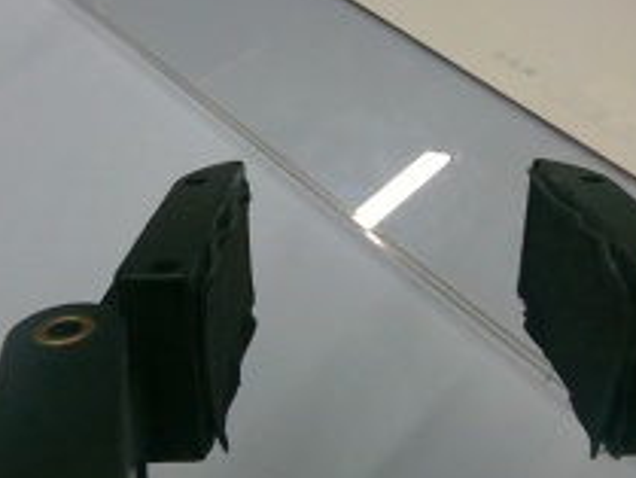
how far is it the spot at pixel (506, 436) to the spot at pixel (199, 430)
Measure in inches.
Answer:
3.6 in
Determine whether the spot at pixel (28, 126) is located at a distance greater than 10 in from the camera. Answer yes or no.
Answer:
no
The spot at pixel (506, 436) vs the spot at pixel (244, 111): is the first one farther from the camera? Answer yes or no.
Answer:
no
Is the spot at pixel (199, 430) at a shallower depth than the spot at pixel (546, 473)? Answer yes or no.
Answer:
yes
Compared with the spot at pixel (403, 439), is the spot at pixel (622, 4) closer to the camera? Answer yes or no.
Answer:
no
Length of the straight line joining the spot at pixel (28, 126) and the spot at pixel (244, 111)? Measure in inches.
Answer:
2.6 in
